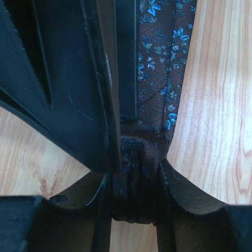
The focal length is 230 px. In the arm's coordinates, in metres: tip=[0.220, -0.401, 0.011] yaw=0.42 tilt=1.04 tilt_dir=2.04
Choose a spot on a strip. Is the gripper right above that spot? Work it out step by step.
Strip: at (162, 63)
Spot straight below the gripper: (135, 156)
Error right in the picture ≈ 0.017 m
Error up in the picture ≈ 0.061 m
Picture right, in the arm's axes = (cos(yaw), sin(yaw)) = (cos(0.42), sin(0.42)) = (0.913, 0.408)
Picture up, in the arm's axes = (-sin(yaw), cos(yaw)) = (-0.408, 0.913)
Move = error right · picture right + error up · picture up = 0.017 · (0.913, 0.408) + 0.061 · (-0.408, 0.913) = (-0.009, 0.063) m
Target = tip + move = (0.220, -0.401) + (-0.009, 0.063) = (0.211, -0.338) m
Distance to move = √((-0.009)² + 0.063²) = 0.064 m
Lined up (within 0.02 m)? 0.064 ≥ 0.02, so no
